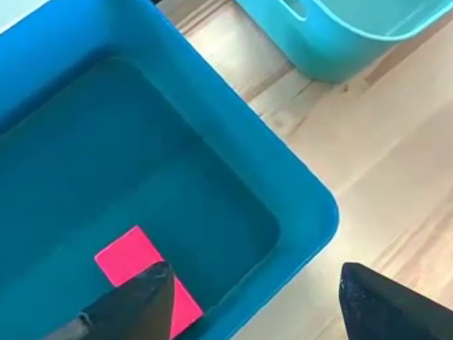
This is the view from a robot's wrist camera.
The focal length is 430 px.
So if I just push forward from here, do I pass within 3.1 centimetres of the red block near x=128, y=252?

No.

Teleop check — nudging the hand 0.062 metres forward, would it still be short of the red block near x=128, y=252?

Yes.

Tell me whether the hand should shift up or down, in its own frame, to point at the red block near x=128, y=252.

Down.

